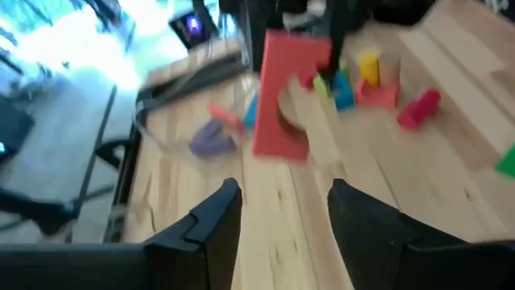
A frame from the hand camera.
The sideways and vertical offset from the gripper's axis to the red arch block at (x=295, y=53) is 5 mm to the right and 55 mm up.
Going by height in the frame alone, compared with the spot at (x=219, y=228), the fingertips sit higher.
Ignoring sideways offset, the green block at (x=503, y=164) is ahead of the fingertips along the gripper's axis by 176 mm.
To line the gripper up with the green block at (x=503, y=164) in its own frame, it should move 269 mm to the right and 64 mm down.
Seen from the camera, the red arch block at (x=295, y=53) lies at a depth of 111 mm.
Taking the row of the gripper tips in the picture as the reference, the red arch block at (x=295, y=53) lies above it.
